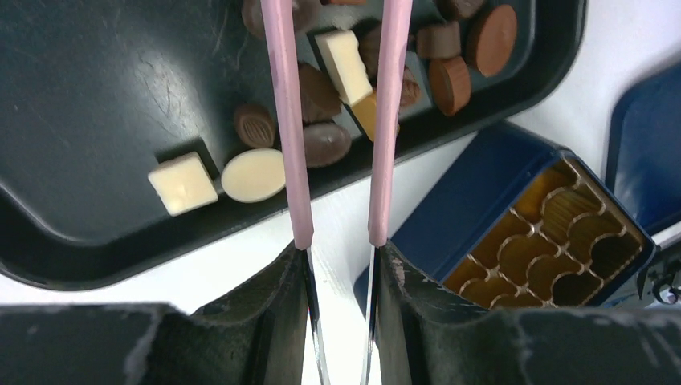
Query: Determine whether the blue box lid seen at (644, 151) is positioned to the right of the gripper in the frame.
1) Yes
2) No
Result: 1
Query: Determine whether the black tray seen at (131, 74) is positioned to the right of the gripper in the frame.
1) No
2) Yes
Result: 1
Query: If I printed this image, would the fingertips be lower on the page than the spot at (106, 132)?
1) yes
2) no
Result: 1
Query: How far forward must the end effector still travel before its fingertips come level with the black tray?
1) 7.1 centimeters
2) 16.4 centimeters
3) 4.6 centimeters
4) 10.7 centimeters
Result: 1
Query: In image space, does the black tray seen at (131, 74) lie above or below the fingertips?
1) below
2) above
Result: 2
